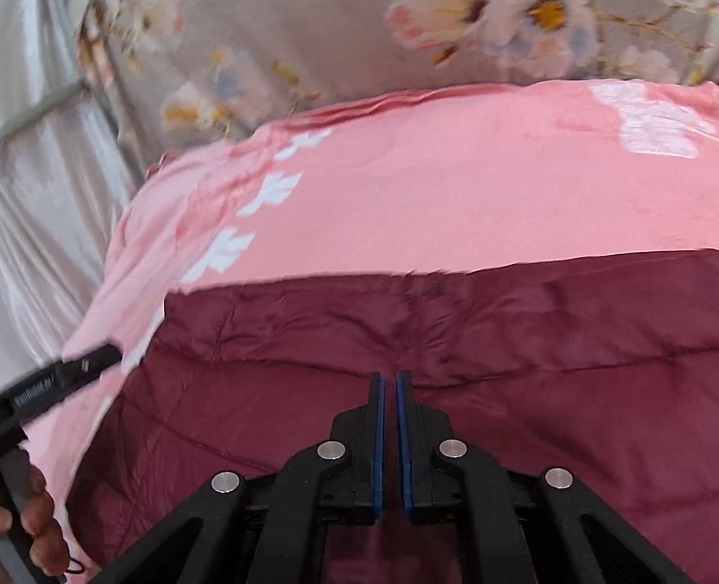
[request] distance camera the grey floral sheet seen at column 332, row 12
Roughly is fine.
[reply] The grey floral sheet seen at column 332, row 12 sits about 411 millimetres away.
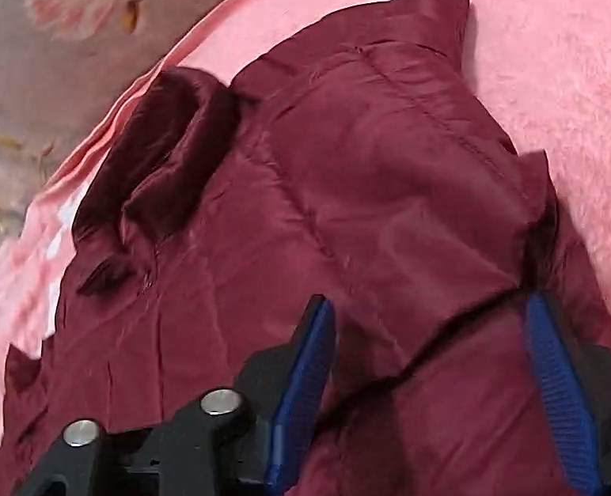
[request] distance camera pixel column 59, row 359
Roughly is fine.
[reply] Pixel column 59, row 359 sits about 418 millimetres away.
